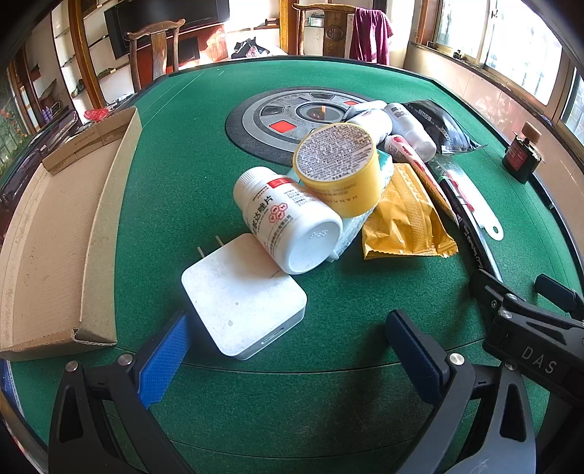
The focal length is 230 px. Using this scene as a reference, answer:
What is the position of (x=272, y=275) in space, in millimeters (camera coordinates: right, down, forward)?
(-8, 13, 101)

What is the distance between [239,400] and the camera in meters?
0.090

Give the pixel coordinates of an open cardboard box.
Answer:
(62, 233)

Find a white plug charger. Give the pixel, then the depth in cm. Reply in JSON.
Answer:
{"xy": [242, 295], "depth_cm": 9.6}

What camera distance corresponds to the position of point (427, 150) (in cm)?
17.0

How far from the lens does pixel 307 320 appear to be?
114mm

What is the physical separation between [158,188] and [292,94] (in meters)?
0.227

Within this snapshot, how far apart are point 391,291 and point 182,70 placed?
2.383ft

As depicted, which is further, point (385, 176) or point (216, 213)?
point (216, 213)

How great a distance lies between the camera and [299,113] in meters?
0.232

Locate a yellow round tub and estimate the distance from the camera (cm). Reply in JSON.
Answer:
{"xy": [341, 167], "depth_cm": 9.4}

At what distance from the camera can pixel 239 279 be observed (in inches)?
3.95

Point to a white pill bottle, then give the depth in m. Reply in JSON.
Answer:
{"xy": [288, 219], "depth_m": 0.090}

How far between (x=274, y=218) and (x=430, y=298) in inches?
4.19

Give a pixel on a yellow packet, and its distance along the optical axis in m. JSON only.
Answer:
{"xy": [404, 215], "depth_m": 0.121}

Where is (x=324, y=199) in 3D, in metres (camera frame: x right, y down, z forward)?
(0.015, -0.022, 0.102)

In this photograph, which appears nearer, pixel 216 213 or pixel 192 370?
pixel 192 370

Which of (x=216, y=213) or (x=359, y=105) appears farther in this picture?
(x=359, y=105)

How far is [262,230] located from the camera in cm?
9.7

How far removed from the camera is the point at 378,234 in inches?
4.82

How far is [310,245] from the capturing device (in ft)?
0.315

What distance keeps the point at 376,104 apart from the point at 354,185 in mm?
184
